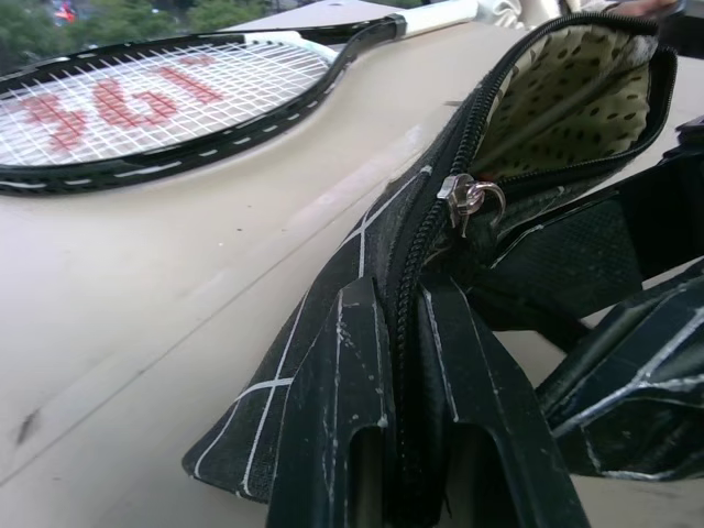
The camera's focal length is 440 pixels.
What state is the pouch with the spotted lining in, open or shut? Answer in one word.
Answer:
open
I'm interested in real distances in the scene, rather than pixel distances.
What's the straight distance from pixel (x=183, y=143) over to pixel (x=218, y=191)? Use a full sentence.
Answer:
Going straight from pixel (x=183, y=143) to pixel (x=218, y=191) covers 3.7 cm.
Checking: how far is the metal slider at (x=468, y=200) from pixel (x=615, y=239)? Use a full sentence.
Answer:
A straight line from the metal slider at (x=468, y=200) to pixel (x=615, y=239) would be 7.3 cm long.
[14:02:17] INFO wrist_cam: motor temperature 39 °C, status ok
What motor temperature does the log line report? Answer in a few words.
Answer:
39 °C
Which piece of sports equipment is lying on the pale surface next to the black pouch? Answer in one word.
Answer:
racket
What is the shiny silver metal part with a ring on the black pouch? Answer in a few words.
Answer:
a zipper pull
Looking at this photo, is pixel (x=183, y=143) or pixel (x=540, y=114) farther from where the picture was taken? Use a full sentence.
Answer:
From the camera's viewpoint, the farther of pixel (x=183, y=143) and pixel (x=540, y=114) is pixel (x=183, y=143).
